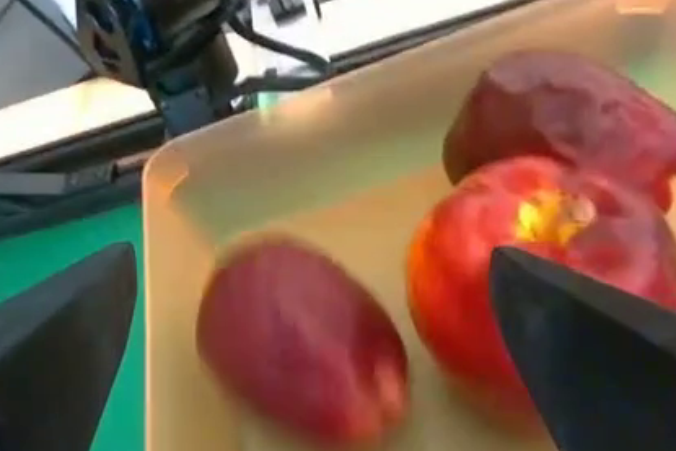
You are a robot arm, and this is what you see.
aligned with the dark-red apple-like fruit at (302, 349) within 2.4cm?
no
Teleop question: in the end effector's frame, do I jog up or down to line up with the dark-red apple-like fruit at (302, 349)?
down
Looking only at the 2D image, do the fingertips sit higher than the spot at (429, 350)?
yes
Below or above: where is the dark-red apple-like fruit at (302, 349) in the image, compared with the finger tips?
below
